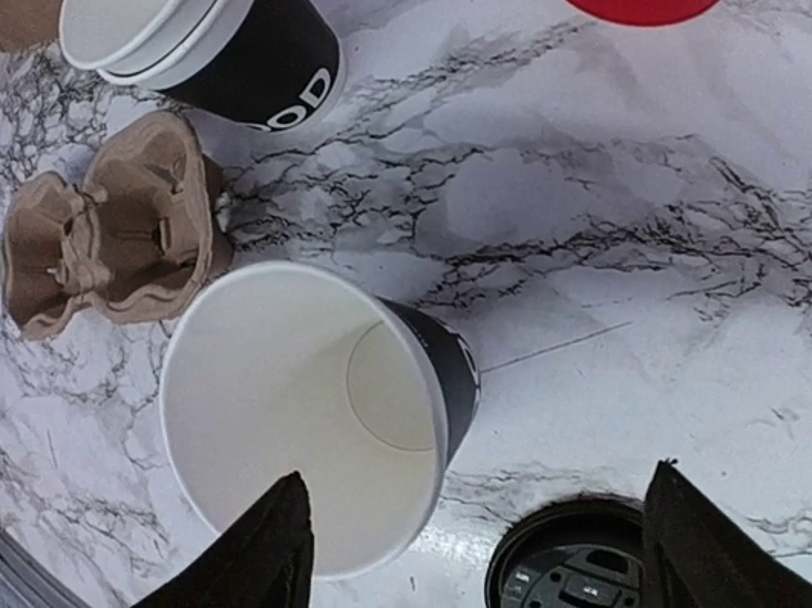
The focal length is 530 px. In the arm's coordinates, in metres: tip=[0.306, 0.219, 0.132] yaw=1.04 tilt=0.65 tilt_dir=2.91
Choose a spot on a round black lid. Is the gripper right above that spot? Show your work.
Round black lid: at (573, 553)
Spot straight below the gripper: (539, 404)
Offset right in the image ≈ 0.017 m
Offset up in the image ≈ -0.060 m
Image right, in the arm's axes = (cos(yaw), sin(yaw)) = (cos(1.04), sin(1.04)) = (0.506, 0.862)
Image up, in the arm's axes = (-sin(yaw), cos(yaw)) = (-0.862, 0.506)
Move = offset right × image right + offset up × image up = 0.017 × (0.506, 0.862) + (-0.060) × (-0.862, 0.506) = (0.060, -0.016) m
New position = tip + move = (0.306, 0.219) + (0.060, -0.016) = (0.366, 0.203) m
Distance to move = √(0.060² + (-0.016)²) = 0.062 m
Lined up (within 0.02 m)? 0.062 ≥ 0.02, so no
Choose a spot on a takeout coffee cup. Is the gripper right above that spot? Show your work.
Takeout coffee cup: at (294, 371)
Spot straight below the gripper: (539, 404)
Offset right in the image ≈ -0.081 m
Offset up in the image ≈ 0.017 m
Image right, in the arm's axes = (cos(yaw), sin(yaw)) = (cos(1.04), sin(1.04)) = (0.506, 0.862)
Image up, in the arm's axes = (-sin(yaw), cos(yaw)) = (-0.862, 0.506)
Move = offset right × image right + offset up × image up = -0.081 × (0.506, 0.862) + 0.017 × (-0.862, 0.506) = (-0.056, -0.061) m
New position = tip + move = (0.306, 0.219) + (-0.056, -0.061) = (0.250, 0.158) m
Distance to move = √((-0.056)² + (-0.061)²) = 0.083 m
Lined up (within 0.02 m)? 0.083 ≥ 0.02, so no
